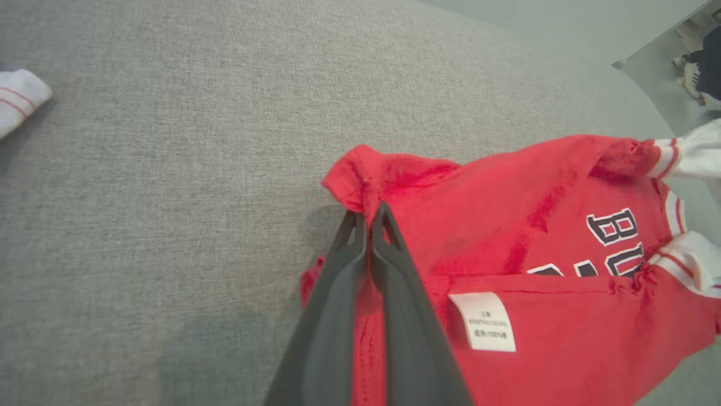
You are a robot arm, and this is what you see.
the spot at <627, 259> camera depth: 22 centimetres
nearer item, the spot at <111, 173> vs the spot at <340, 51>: The spot at <111, 173>
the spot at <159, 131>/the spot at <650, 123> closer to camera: The spot at <159, 131>
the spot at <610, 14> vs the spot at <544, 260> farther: The spot at <610, 14>
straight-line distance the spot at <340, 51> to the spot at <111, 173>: 16 centimetres
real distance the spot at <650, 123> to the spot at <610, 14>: 57 centimetres
